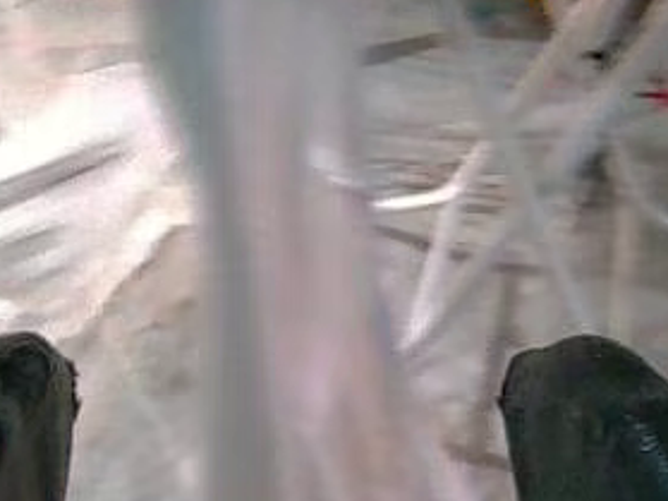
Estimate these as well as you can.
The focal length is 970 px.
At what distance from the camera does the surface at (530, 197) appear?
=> about 36 in
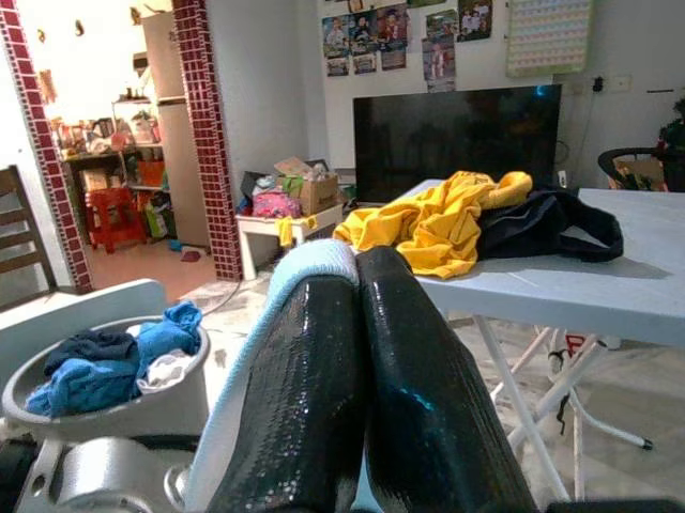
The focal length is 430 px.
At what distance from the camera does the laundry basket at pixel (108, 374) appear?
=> about 29 in
